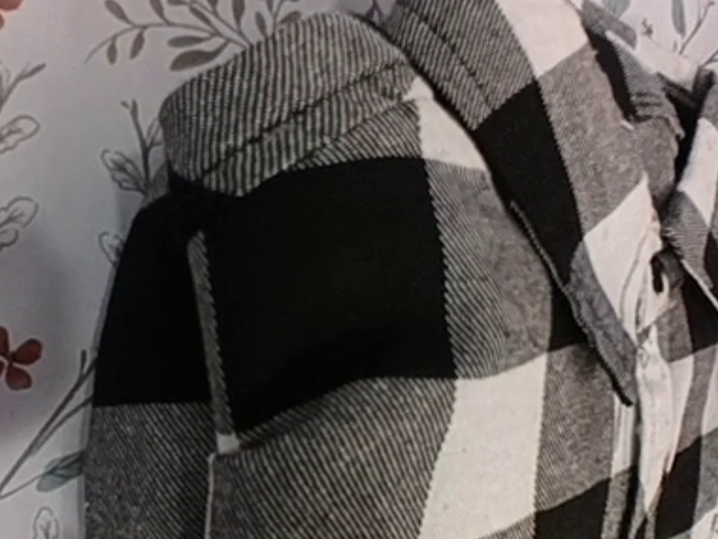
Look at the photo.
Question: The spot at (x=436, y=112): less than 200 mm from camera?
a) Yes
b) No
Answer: a

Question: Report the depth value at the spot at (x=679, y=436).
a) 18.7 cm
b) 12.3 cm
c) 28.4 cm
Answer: a

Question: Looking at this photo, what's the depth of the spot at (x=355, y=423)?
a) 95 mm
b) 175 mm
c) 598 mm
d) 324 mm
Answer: a

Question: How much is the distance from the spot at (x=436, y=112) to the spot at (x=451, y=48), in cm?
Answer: 1.4 cm.

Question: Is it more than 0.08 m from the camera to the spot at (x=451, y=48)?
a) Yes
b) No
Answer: a

